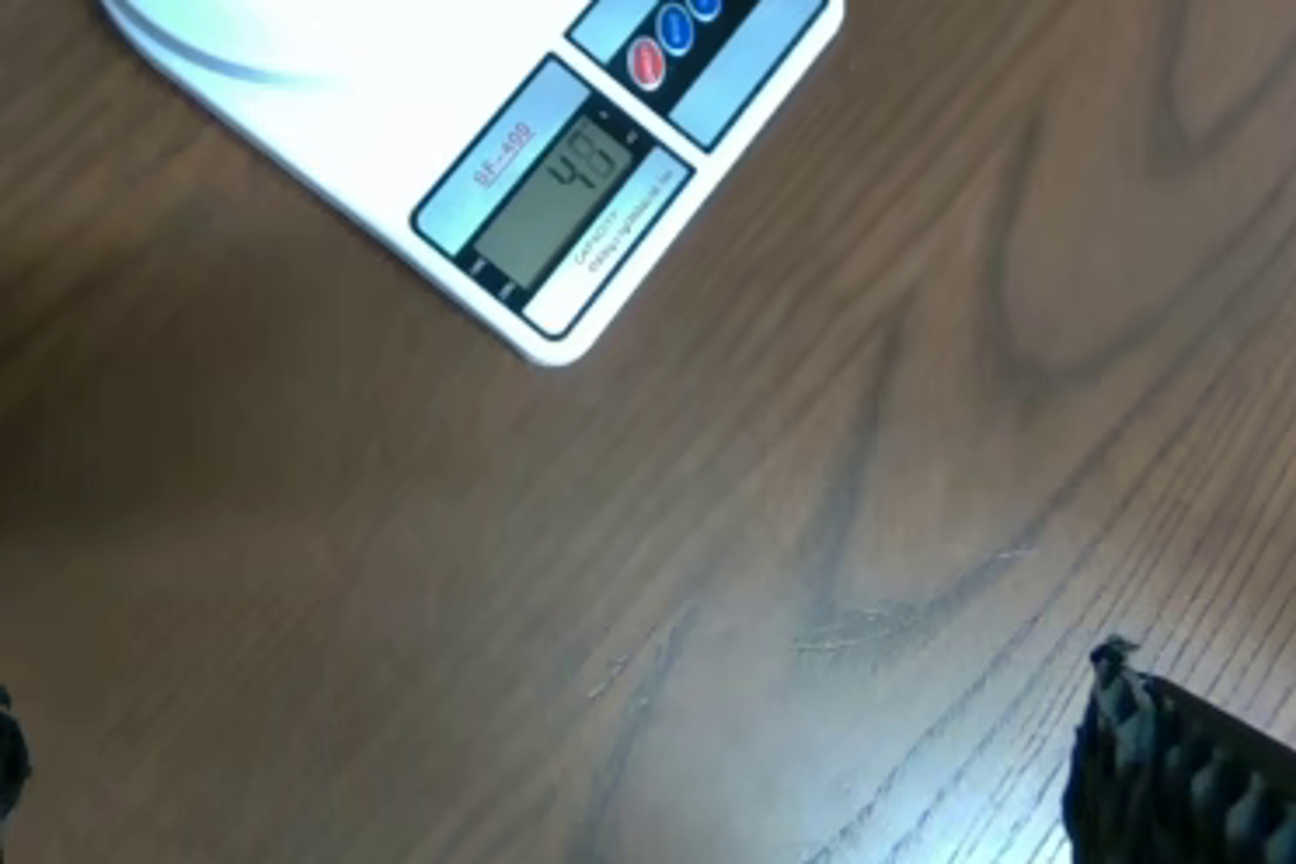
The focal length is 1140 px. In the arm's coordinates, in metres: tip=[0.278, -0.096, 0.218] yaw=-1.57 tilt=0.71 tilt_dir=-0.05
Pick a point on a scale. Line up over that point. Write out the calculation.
Scale: at (510, 74)
Spot straight below the gripper: (508, 660)
Gap right in the image: about -0.003 m
Gap up in the image: about 0.165 m
Image right, in the arm's axes = (cos(yaw), sin(yaw)) = (cos(-1.57), sin(-1.57)) = (0.001, -1.000)
Image up, in the arm's axes = (-sin(yaw), cos(yaw)) = (1.000, 0.001)
Move = gap right * image right + gap up * image up = -0.003 * (0.001, -1.000) + 0.165 * (1.000, 0.001) = (0.165, 0.003) m
Goal = tip + move = (0.278, -0.096) + (0.165, 0.003) = (0.443, -0.093) m
Distance to move = sqrt(0.165^2 + 0.003^2) = 0.165 m
Already lined up (within 0.02 m)? 0.165 >= 0.02, so no
